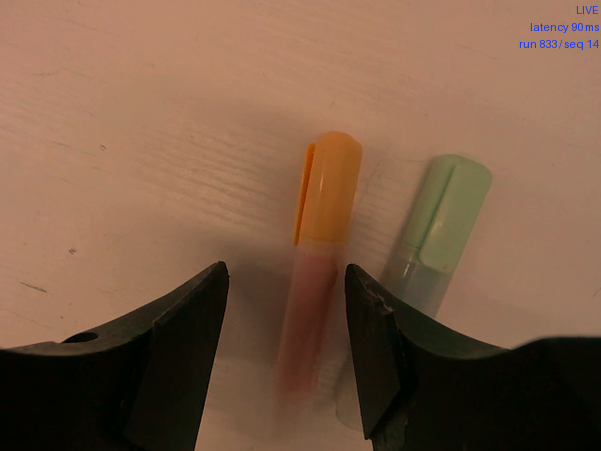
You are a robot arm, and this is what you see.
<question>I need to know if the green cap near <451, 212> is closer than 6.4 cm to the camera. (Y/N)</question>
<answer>N</answer>
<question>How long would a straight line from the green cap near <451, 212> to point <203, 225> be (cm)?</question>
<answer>Somewhere around 10.0 cm.</answer>
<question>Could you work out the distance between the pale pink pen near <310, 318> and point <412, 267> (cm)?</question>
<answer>They're about 4.6 cm apart.</answer>
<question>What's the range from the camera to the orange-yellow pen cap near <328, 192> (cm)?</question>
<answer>Somewhere near 13.8 cm.</answer>
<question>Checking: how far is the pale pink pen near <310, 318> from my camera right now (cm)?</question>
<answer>14.6 cm from the camera.</answer>
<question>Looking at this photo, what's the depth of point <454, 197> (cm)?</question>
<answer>The depth is 14.2 cm.</answer>
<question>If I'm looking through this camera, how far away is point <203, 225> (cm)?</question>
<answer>Looks like 15.4 cm.</answer>
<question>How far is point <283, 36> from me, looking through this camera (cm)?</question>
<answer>Somewhere near 14.8 cm.</answer>
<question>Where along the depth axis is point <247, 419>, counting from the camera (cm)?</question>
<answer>Somewhere near 16.2 cm.</answer>
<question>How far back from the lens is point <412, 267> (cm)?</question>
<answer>I'd estimate 14.8 cm.</answer>
